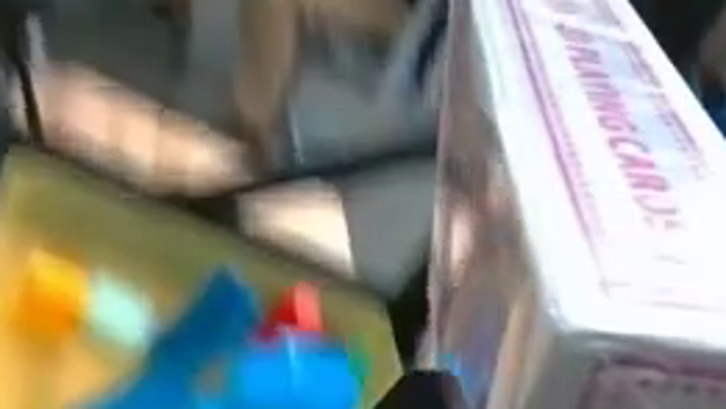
how far is the point at (62, 329) from the pink-white card box at pixel (596, 354) in real life
Report lengths in cm.
Answer:
About 50.2 cm.
how far is the point at (504, 365) from the point at (552, 6) in real life
Report lengths in cm.
Answer:
About 5.4 cm.
how far is the point at (210, 48) from the point at (357, 332) in real life
Report lengths in cm.
Answer:
About 238.3 cm.
how far is the point at (515, 254) from the point at (173, 57) in real life
Report lengths in cm.
Answer:
About 273.5 cm.
